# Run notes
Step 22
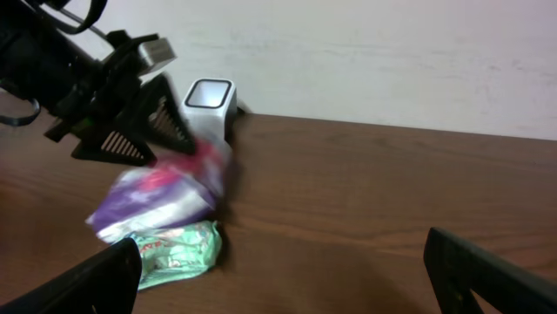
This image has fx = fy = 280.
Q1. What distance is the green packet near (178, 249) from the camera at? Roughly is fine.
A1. roughly 26 centimeters

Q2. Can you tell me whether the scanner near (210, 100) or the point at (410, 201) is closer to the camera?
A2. the point at (410, 201)

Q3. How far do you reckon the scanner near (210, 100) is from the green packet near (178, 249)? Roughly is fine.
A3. roughly 31 centimeters

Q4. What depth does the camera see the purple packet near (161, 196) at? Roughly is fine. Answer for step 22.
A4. roughly 29 centimeters

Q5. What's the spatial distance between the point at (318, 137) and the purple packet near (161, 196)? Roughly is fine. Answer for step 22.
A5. roughly 33 centimeters

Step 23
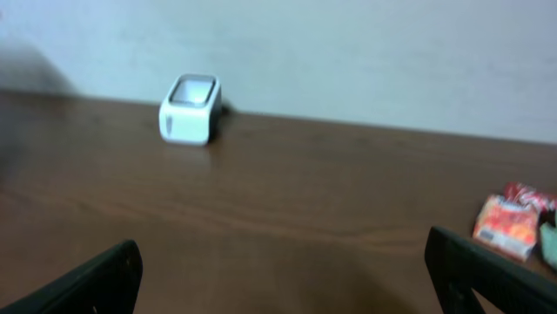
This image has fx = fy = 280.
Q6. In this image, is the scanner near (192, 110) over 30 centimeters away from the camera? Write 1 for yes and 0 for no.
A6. 1

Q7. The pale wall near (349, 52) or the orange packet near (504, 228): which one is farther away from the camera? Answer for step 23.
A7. the pale wall

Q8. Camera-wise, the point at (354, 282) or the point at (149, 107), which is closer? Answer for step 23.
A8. the point at (354, 282)

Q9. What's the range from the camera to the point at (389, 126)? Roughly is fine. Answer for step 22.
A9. roughly 59 centimeters

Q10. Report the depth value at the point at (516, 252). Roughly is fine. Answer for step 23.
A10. roughly 31 centimeters

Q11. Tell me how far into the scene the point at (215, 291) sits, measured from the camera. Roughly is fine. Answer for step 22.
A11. roughly 27 centimeters

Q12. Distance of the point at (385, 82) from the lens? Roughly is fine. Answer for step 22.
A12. roughly 56 centimeters

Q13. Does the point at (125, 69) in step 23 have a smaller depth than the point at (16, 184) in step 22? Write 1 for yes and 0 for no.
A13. 0

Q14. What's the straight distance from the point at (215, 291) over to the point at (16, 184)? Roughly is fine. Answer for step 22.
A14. roughly 35 centimeters

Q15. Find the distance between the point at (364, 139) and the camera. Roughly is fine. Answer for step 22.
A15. roughly 54 centimeters

